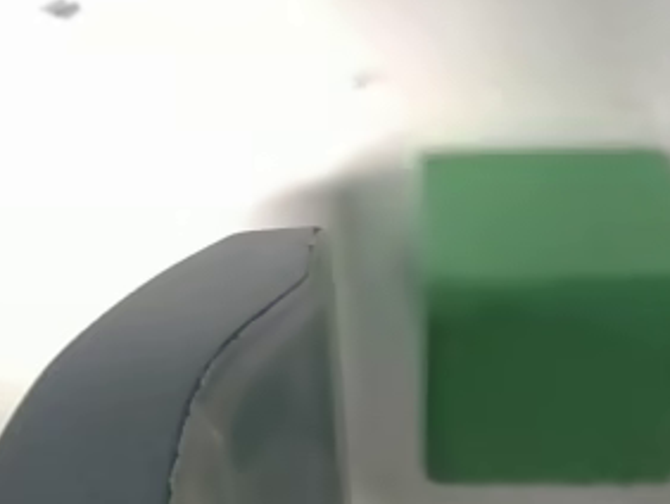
1. Does the camera see the surface at (x=348, y=419) at a greater distance than the surface at (x=196, y=108)?
yep
2. From the viewpoint of this shot, is the surface at (x=298, y=189) under 30 centimetres away?
yep
3. Does the surface at (x=374, y=336) appear deeper in the image than the surface at (x=219, y=24)?
yep
4. What distance separates the surface at (x=652, y=34) from the camera? Use cm. Round it.
15
5. how far away is the surface at (x=298, y=189) from the surface at (x=219, y=24)
Use cm. Round it.
3
6. Estimate depth: the surface at (x=443, y=15). Use cm. Round it.
15
7. What distance is there between the surface at (x=652, y=34) and the surface at (x=348, y=419)? Use cm. Round it.
9
